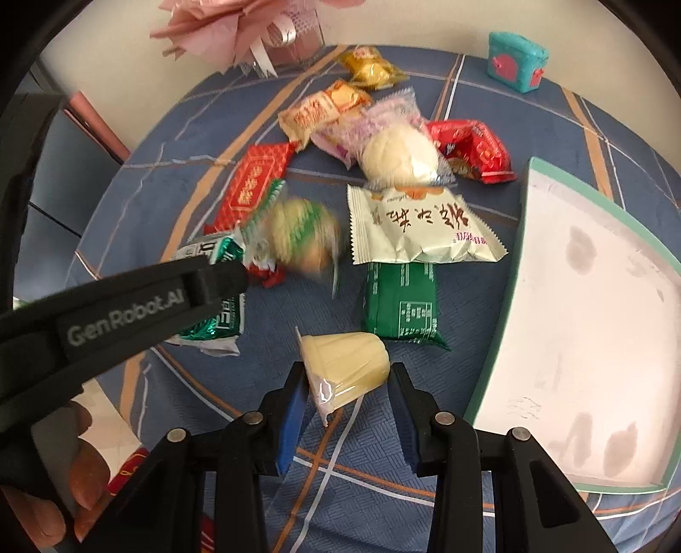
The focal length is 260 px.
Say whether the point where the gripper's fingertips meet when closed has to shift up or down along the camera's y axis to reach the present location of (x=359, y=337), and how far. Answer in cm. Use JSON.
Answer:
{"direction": "up", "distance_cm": 1.9}

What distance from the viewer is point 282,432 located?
71 mm

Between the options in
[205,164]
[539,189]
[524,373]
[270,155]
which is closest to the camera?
[524,373]

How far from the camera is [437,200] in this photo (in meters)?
0.141

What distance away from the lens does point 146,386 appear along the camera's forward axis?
188 mm

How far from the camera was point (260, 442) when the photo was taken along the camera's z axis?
0.069 meters

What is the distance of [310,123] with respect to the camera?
216 millimetres

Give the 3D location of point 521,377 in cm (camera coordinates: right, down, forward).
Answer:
(11.6, 5.1, 13.8)

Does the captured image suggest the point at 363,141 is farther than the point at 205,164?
No

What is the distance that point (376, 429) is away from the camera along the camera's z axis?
0.147 meters

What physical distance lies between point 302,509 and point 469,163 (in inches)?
10.90

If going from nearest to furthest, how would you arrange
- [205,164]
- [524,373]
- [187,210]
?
1. [524,373]
2. [187,210]
3. [205,164]

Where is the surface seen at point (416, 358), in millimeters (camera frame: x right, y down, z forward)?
(45, 37, 157)

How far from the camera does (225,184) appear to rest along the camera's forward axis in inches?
9.55

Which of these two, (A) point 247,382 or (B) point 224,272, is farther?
(A) point 247,382

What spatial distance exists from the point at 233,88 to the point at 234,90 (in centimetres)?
1.7

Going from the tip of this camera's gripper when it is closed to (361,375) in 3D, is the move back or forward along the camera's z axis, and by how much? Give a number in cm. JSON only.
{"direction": "back", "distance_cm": 1.9}

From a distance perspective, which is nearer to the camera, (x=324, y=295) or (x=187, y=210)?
(x=324, y=295)

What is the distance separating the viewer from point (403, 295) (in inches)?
5.78

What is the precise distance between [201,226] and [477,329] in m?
0.262

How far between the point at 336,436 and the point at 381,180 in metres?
0.172

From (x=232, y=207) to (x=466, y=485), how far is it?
253 millimetres

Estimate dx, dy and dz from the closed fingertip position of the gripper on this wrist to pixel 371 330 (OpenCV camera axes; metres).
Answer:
(0.014, -0.019, 0.018)

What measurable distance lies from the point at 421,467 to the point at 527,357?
127 mm

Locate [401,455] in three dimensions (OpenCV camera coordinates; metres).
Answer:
(0.035, 0.096, 0.138)

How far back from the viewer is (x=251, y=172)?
8.70 inches

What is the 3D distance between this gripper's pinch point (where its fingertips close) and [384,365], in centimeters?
2.3
